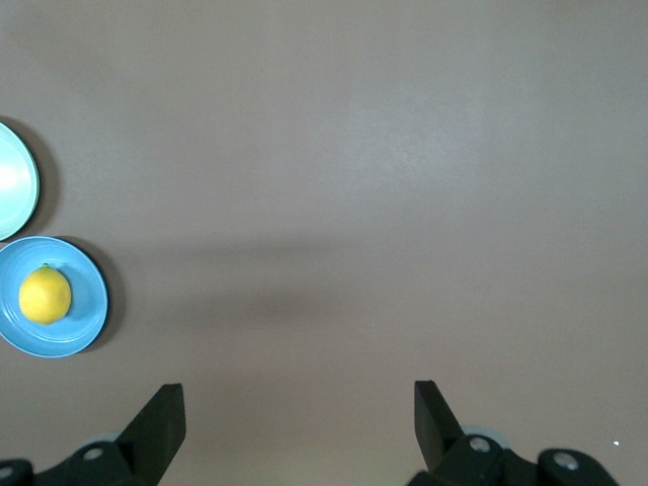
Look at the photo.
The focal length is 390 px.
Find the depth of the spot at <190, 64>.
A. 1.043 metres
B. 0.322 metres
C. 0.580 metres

C. 0.580 metres

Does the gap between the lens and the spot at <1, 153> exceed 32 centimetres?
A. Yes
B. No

A. Yes

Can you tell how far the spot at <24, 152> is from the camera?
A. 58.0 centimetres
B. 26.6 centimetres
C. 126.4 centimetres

A. 58.0 centimetres

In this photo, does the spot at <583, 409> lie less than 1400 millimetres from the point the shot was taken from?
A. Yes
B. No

A. Yes

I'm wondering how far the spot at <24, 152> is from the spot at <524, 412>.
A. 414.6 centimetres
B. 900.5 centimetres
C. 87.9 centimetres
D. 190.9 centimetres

C. 87.9 centimetres

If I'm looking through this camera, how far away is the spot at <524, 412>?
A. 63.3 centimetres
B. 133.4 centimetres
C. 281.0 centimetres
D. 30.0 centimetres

A. 63.3 centimetres

